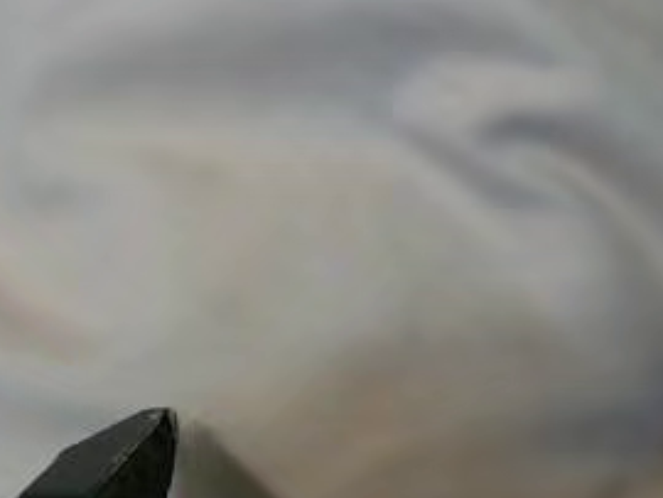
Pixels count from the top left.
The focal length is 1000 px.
The surface at (438, 155) has a depth from the camera of 117 millimeters.
The surface at (359, 28) has a depth from the camera of 126 millimeters.
The surface at (246, 96) has a depth from the camera of 129 millimeters.
The surface at (372, 464) has a depth from the camera of 106 millimeters.
The surface at (561, 459) has a depth from the camera of 105 millimeters.
The surface at (322, 8) has a depth from the camera of 128 millimeters.
Along the camera's viewing axis, the surface at (568, 381) is 106 millimeters out.
The distance from the surface at (561, 459) to the surface at (568, 381) is 8 millimeters.
